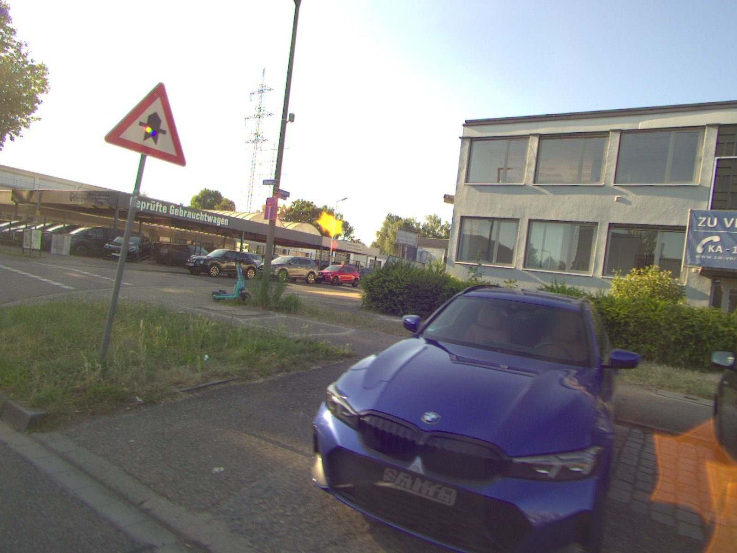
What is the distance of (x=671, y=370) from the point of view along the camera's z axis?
8.93 metres

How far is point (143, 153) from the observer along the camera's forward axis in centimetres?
484

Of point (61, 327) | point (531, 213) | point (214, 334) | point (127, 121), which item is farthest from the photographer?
point (531, 213)

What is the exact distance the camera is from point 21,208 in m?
39.4

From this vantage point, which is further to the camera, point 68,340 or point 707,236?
point 707,236

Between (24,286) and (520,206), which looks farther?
(520,206)

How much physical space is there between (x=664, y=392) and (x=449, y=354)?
547 centimetres

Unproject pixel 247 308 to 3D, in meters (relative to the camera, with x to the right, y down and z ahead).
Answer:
(-3.21, 0.82, 12.33)

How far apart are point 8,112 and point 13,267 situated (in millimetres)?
20691

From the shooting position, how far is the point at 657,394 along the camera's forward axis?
656cm

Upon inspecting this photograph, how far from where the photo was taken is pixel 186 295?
14.8 metres

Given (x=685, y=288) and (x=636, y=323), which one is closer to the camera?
(x=636, y=323)

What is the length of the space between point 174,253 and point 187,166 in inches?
1101

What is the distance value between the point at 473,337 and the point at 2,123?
38.0 metres

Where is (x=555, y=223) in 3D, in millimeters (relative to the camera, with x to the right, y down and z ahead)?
(6975, -1912, 16584)

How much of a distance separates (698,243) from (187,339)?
15.0 m

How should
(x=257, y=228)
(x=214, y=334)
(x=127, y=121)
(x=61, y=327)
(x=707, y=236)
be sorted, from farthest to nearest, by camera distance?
(x=257, y=228) > (x=707, y=236) > (x=214, y=334) > (x=61, y=327) > (x=127, y=121)

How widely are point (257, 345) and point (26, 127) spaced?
135 feet

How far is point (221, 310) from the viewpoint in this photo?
442 inches

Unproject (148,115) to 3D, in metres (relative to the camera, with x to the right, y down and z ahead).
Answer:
(-2.23, -1.57, 4.82)

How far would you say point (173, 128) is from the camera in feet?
16.5

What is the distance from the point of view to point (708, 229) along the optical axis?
1373cm

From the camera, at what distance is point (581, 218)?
15.9m
